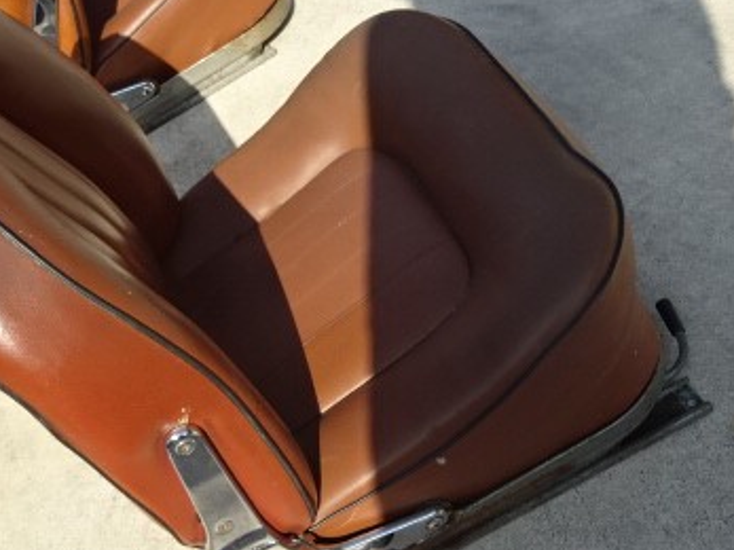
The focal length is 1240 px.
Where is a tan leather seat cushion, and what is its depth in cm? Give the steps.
Location: (413, 271)
Opposite edges: (324, 60), (506, 474)
Size in the image = √((506 - 324)² + (474 - 60)²) = 452 px
Actual size ≈ 45.4 cm
Depth = focal length · actual size / size in the image = 1240 · 45.4 / 452 = 124.5 cm
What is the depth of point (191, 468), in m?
1.003
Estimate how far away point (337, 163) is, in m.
1.401
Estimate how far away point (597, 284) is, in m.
1.112
